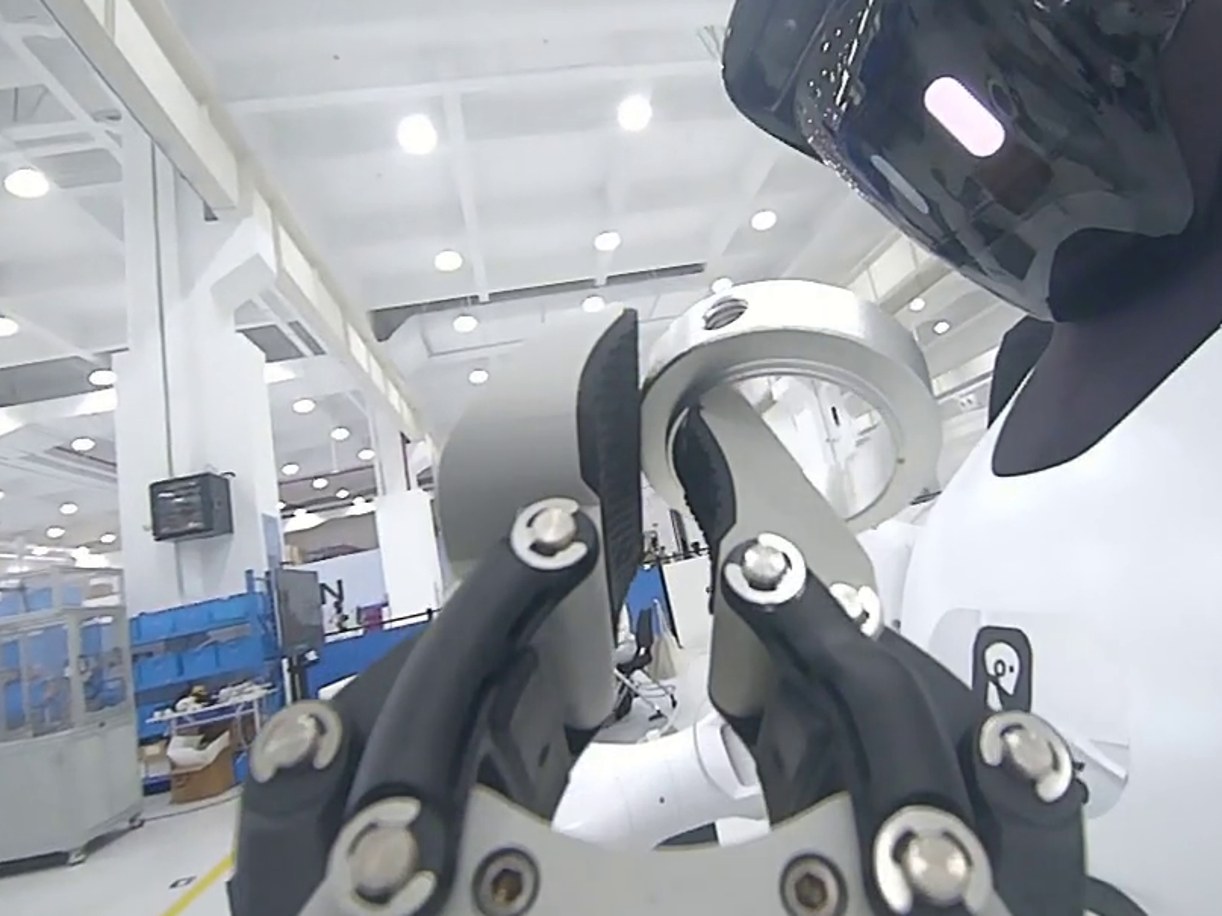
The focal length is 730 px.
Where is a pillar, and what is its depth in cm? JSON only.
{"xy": [194, 408], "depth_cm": 586.8}
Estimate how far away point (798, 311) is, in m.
0.126
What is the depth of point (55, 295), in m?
6.464
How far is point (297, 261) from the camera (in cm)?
713.8
